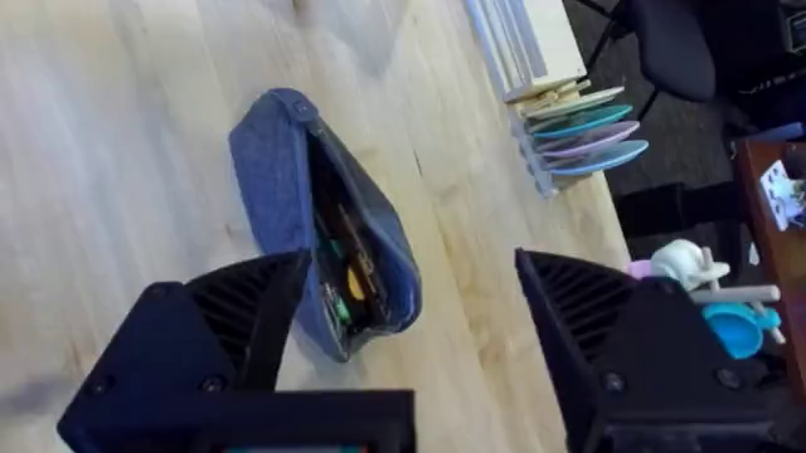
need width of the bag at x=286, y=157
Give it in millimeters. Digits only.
111
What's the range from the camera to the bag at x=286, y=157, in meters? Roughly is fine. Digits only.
0.35
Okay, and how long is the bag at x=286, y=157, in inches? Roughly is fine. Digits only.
9
